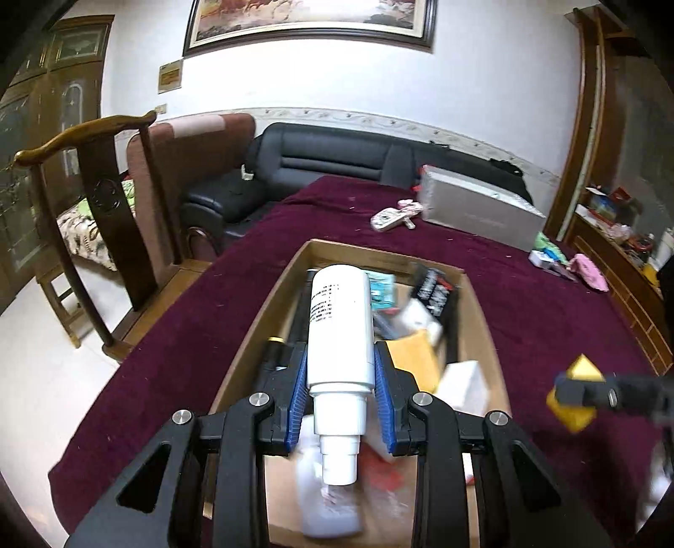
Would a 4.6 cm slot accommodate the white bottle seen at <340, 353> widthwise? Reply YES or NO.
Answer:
YES
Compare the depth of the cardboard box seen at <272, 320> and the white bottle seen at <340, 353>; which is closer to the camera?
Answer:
I'd say the white bottle.
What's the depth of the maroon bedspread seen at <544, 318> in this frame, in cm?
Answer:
Maybe 30.6 cm.
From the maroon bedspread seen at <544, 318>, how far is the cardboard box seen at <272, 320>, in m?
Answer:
Around 0.389 m, point to point.
